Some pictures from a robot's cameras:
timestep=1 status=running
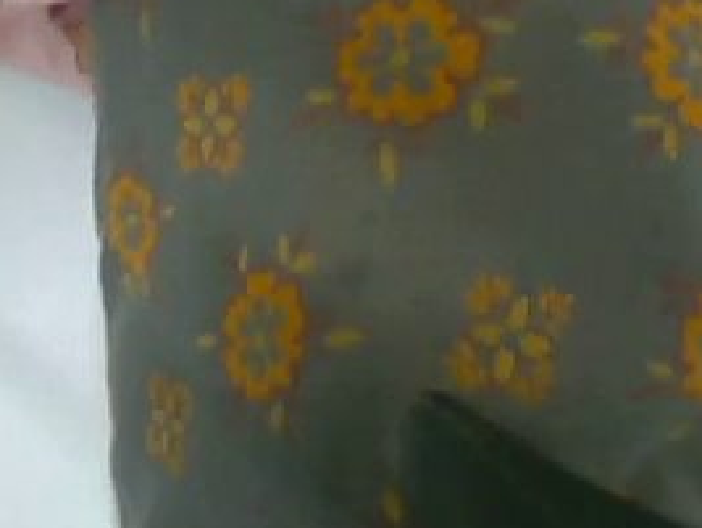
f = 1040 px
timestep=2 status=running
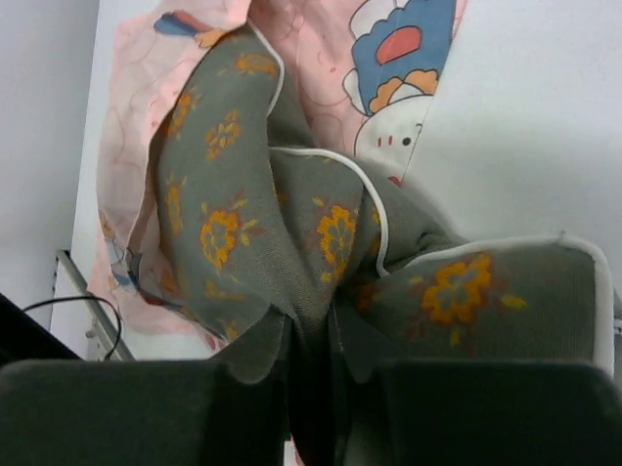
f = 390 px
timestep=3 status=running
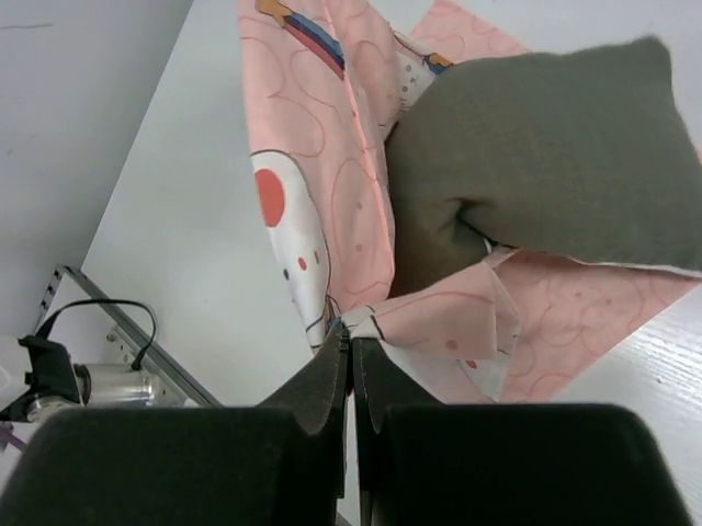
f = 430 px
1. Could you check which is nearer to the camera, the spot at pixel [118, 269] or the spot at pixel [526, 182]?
the spot at pixel [526, 182]
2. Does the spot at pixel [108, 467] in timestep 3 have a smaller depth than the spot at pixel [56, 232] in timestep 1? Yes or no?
yes
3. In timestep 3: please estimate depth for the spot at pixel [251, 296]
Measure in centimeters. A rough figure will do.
51 centimeters
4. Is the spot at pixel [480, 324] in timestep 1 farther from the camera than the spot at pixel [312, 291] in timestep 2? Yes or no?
yes
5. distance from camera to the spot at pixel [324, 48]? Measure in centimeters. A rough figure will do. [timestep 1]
19 centimeters
